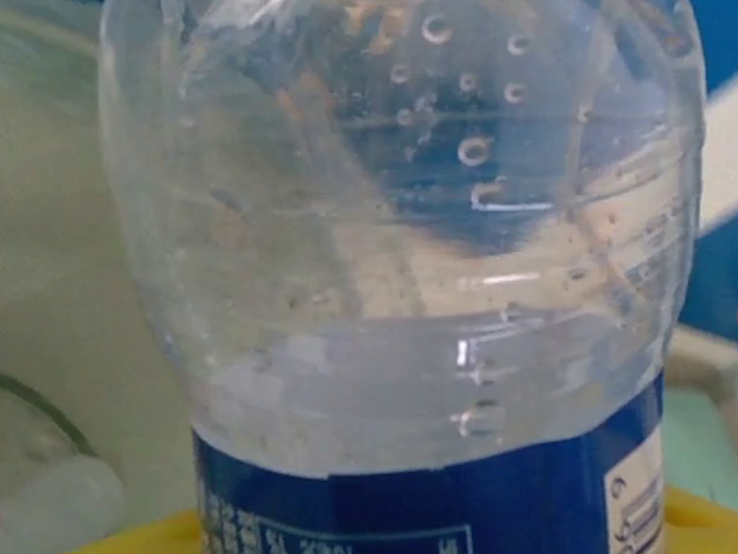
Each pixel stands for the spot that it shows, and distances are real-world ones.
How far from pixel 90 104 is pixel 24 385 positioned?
0.668 feet

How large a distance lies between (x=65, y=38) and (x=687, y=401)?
0.681 meters

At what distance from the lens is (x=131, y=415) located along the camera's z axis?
0.479 m

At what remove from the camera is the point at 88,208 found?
0.331 meters

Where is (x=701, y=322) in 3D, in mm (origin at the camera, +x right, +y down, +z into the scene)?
(351, 48, 717)

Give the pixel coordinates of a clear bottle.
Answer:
[406,195]

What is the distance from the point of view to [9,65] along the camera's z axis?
270 millimetres

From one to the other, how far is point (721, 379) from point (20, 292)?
752mm

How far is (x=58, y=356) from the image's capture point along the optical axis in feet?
1.339

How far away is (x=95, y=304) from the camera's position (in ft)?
1.249

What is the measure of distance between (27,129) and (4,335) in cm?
13.4

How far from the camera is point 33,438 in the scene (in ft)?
1.472

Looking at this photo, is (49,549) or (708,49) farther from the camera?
(708,49)

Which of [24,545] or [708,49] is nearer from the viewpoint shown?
[24,545]

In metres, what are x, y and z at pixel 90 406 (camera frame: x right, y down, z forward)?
(-0.175, 0.081, 0.456)

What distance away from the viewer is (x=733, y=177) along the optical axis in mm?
519

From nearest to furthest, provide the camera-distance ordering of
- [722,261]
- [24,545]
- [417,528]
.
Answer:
[417,528]
[24,545]
[722,261]

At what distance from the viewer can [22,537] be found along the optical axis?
35.9 cm
